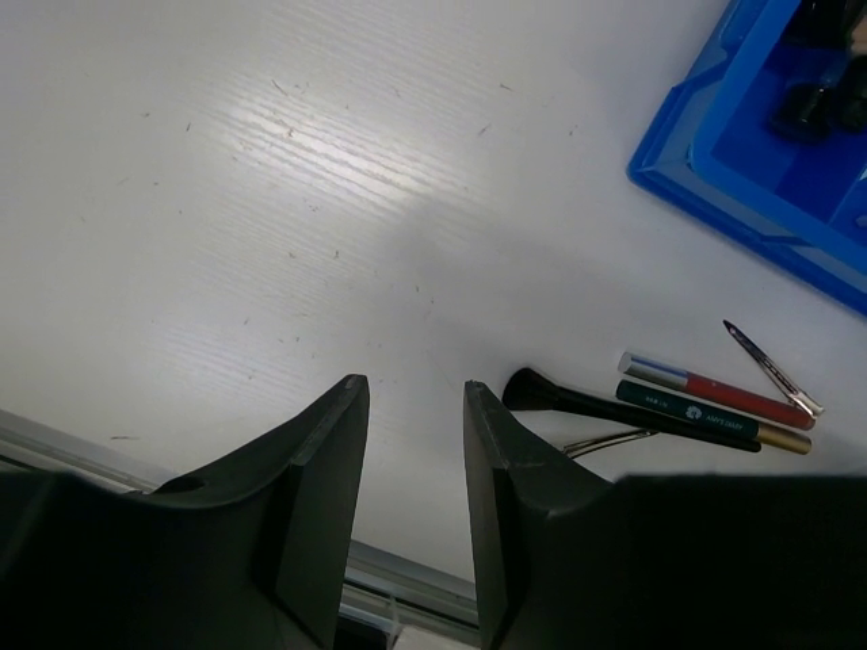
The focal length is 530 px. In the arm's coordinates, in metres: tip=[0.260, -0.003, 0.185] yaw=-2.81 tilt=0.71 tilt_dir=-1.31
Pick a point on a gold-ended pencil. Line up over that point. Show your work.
Gold-ended pencil: pixel (715, 419)
Spot straight below the gripper: (406, 307)
Error right in the image ≈ 0.194 m
Error up in the image ≈ -0.068 m
Image right, in the arm's axes = (cos(yaw), sin(yaw)) = (cos(-2.81), sin(-2.81)) = (-0.946, -0.326)
Image up, in the arm's axes = (-sin(yaw), cos(yaw)) = (0.326, -0.946)
Move = error right * image right + error up * image up = 0.194 * (-0.946, -0.326) + (-0.068) * (0.326, -0.946) = (-0.206, 0.001) m
Target = tip + move = (0.260, -0.003) + (-0.206, 0.001) = (0.054, -0.002) m
Length of the move = sqrt((-0.206)^2 + 0.001^2) = 0.206 m
Lined up already (within 0.02 m)? 0.206 >= 0.02, so no
